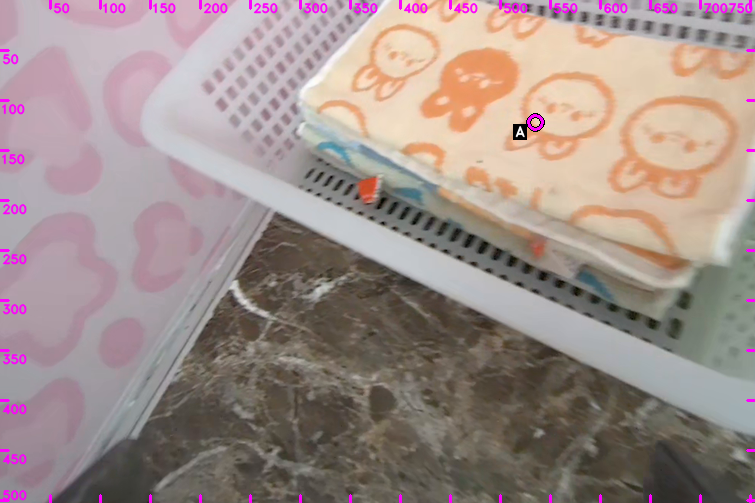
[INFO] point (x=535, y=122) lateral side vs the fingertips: right
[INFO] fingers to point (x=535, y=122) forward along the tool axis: 21.3cm
